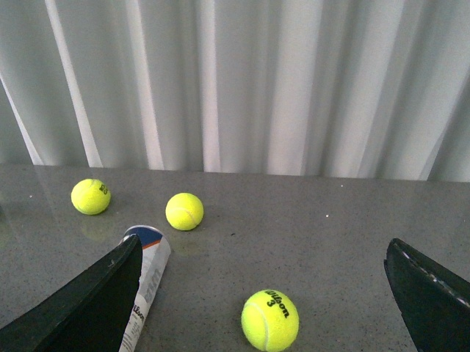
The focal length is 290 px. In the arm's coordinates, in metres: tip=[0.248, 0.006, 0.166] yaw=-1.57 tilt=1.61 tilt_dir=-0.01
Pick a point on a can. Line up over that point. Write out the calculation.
Can: at (147, 275)
Spot straight below the gripper: below the image
Offset right in the image ≈ -0.125 m
Offset up in the image ≈ 0.200 m
Image right, in the arm's axes = (cos(yaw), sin(yaw)) = (cos(-1.57), sin(-1.57)) = (0.001, -1.000)
Image up, in the arm's axes = (-sin(yaw), cos(yaw)) = (1.000, 0.001)
Move = offset right × image right + offset up × image up = -0.125 × (0.001, -1.000) + 0.200 × (1.000, 0.001) = (0.200, 0.125) m
New position = tip + move = (0.248, 0.006) + (0.200, 0.125) = (0.448, 0.131) m
Length of the move = √(0.200² + 0.125²) = 0.236 m
Lined up to begin with (within 0.02 m)? 0.236 ≥ 0.02, so no
